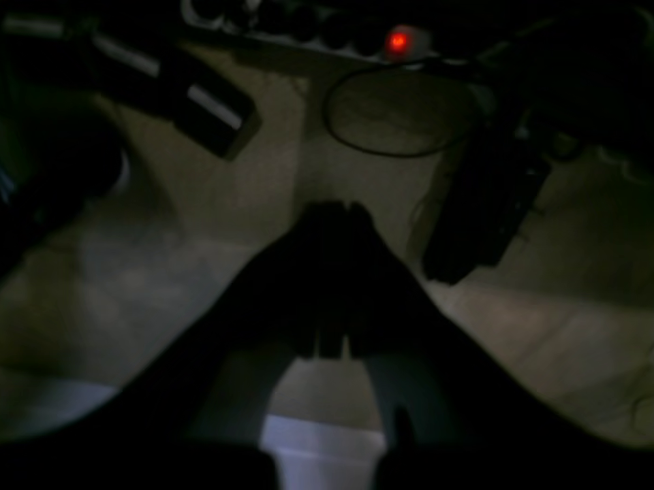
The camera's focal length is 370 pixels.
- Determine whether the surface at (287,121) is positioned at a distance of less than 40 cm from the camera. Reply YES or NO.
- NO
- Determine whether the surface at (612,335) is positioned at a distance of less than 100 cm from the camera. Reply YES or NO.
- YES
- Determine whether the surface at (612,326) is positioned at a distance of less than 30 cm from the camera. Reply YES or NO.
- NO
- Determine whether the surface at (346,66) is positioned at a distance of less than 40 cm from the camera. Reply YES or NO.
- NO
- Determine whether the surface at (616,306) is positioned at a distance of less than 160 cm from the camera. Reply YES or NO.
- YES
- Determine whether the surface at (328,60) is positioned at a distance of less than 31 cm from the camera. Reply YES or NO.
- NO
